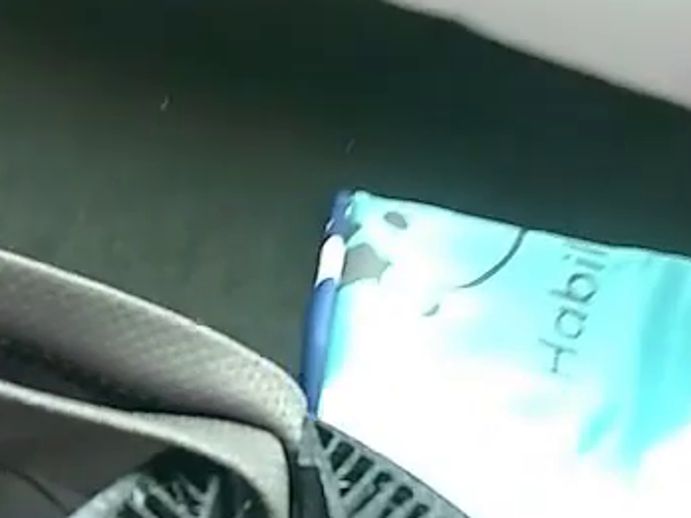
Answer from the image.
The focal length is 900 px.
### The surface at [122, 348] or the surface at [618, 78]: which one is nearer the camera?
(a) the surface at [122, 348]
(b) the surface at [618, 78]
(a)

### How far back from the lens is the surface at [14, 70]?
(a) 157.0 inches
(b) 15.7 inches
(c) 72.9 inches
(d) 33.9 inches
(b)

### How far is the surface at [94, 116] from where the picture was taken?
(a) 15.7 inches
(b) 8.4 inches
(a)

### please estimate depth for the surface at [564, 338]
(a) 67.3 inches
(b) 15.0 inches
(c) 142.8 inches
(d) 31.7 inches
(b)

